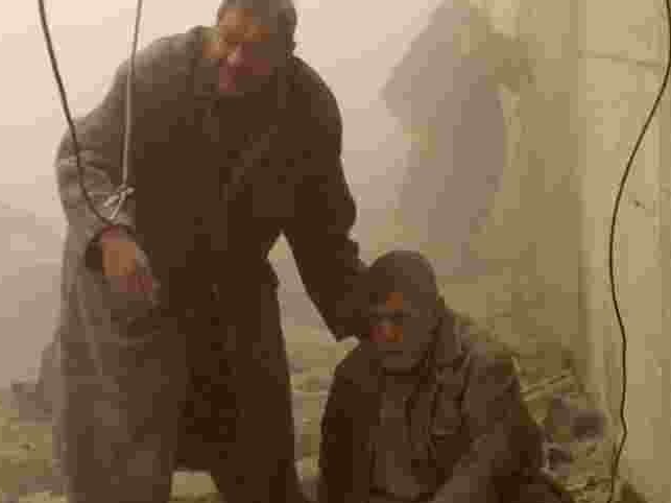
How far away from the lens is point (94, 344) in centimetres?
551

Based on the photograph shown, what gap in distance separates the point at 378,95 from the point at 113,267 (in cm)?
384

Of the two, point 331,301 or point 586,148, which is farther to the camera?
point 586,148

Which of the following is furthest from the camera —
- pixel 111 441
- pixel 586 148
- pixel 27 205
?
pixel 27 205

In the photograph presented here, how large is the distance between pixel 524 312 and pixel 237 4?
3.18 m

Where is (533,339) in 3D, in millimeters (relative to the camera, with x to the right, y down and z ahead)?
(968, 430, 8160)

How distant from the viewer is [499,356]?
17.9 ft

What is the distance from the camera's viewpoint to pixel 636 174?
18.7 ft

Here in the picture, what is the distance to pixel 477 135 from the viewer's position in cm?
941

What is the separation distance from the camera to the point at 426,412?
5.51 metres

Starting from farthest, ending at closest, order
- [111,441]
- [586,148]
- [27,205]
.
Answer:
[27,205]
[586,148]
[111,441]

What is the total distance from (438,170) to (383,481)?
12.4ft

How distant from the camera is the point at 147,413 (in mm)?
5536

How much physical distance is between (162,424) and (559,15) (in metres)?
3.25

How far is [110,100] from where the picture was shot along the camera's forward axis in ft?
18.4

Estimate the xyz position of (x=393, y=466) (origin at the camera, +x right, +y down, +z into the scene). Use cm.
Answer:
(20, 72, 557)

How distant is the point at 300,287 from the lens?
27.5 ft

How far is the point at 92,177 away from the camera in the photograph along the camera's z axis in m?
5.45

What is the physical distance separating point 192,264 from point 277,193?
38 cm

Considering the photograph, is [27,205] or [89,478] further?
[27,205]

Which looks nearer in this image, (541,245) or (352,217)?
(352,217)

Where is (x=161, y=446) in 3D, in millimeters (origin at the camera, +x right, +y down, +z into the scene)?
(-580, 648, 5546)

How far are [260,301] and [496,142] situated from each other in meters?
3.76
